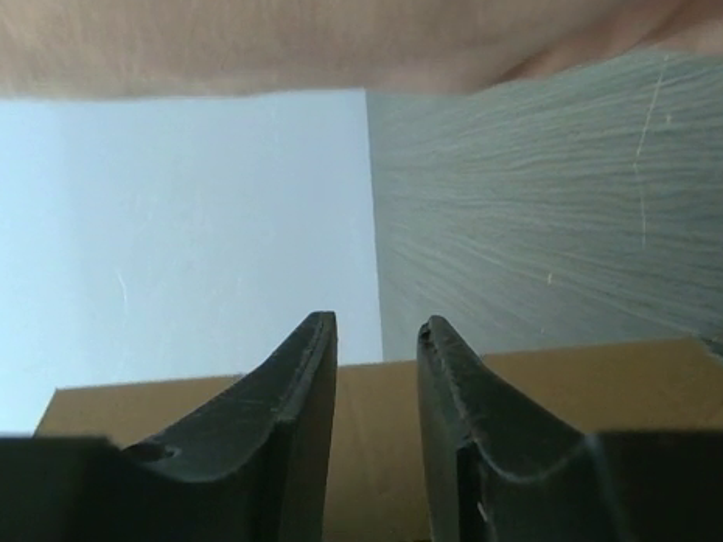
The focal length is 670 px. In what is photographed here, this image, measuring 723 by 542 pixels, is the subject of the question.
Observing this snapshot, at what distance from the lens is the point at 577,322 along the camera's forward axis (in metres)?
0.27

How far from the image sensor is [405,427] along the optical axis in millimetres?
175

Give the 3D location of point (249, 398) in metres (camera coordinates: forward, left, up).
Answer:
(0.095, 0.015, -0.018)

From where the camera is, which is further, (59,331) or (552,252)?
(59,331)

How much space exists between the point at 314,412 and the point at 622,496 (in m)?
0.08

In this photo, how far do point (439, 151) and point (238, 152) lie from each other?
413 millimetres

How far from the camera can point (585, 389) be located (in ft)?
0.59

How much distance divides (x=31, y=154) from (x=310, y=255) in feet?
1.12

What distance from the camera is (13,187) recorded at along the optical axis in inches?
30.62

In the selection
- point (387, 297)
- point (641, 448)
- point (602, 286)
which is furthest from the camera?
point (387, 297)

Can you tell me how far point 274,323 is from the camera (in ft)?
2.80

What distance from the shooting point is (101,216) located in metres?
0.80

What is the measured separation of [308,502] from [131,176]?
2.497 feet

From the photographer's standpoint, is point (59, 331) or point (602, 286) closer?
point (602, 286)

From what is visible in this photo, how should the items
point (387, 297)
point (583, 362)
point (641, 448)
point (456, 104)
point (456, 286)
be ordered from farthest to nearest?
point (387, 297), point (456, 286), point (456, 104), point (583, 362), point (641, 448)

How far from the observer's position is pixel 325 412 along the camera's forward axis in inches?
4.82

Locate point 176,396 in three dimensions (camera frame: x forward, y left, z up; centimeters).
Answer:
(18.3, 4.9, -3.3)

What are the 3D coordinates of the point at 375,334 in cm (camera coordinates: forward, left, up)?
(87.8, -1.9, -8.2)

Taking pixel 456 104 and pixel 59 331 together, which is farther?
pixel 59 331

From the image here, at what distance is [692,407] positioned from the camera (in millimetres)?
172

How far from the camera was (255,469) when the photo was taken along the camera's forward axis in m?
0.06

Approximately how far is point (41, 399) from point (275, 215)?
1.163 feet

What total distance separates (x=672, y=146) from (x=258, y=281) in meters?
0.68
